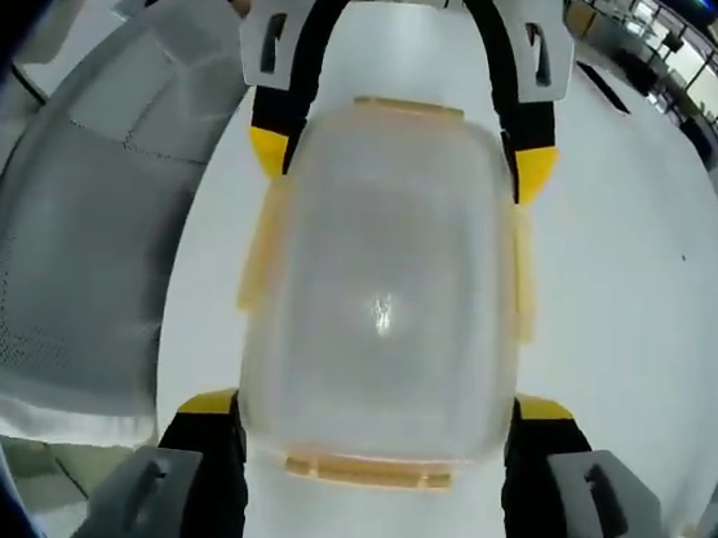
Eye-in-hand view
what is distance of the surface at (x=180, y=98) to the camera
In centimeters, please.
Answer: about 20.1 cm
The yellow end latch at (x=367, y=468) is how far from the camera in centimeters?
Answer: about 9.0 cm
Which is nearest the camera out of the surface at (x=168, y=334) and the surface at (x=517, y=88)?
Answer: the surface at (x=517, y=88)
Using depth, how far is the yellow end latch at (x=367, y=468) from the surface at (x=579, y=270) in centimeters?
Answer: about 20.7 cm
